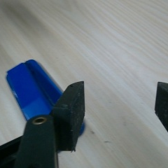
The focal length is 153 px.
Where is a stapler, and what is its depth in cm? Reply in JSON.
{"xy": [34, 91], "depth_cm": 19.9}
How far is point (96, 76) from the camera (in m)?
0.222
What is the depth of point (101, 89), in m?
0.214
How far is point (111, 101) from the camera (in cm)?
20.7
